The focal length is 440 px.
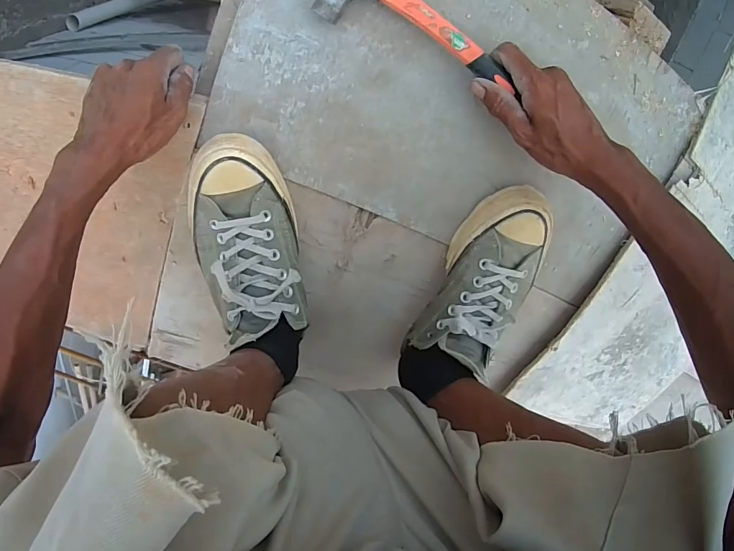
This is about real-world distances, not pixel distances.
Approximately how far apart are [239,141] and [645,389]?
686 mm

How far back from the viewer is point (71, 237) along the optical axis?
10.10 inches

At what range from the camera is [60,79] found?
0.988 feet

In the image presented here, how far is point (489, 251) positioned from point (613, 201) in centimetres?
14.4

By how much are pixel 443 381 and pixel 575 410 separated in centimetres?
32.9

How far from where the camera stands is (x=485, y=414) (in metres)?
0.353

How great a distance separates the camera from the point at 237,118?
0.374 meters

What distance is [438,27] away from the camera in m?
0.310

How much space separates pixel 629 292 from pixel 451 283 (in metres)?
0.258

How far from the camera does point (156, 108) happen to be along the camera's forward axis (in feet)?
0.938

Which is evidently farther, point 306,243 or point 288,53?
point 306,243

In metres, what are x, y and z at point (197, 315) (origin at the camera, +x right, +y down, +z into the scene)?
(-0.205, 0.048, 0.511)

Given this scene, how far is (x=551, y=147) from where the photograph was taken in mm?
320

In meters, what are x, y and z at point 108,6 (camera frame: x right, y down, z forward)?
(-1.088, -1.269, 1.490)

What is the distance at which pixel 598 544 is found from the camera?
0.183 metres

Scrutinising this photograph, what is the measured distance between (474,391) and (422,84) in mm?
275

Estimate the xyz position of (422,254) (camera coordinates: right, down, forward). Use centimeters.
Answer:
(6.0, -2.2, 47.5)

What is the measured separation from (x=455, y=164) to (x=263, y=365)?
10.14 inches

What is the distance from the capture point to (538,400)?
590mm
